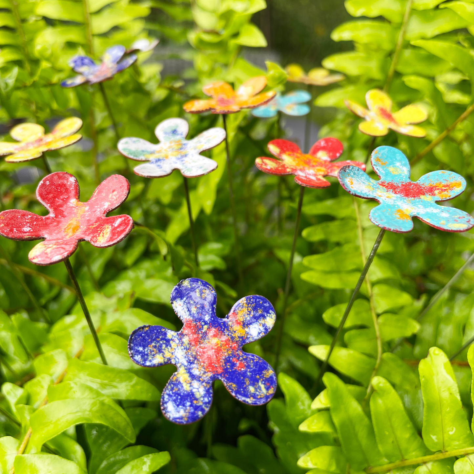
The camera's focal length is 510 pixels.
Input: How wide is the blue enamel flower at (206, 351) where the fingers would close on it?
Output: 2.0 in
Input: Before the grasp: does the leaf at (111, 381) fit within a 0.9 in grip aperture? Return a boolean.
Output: true
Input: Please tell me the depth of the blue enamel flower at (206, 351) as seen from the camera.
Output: 7.2 in
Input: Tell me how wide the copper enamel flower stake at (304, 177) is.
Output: 1.9 in
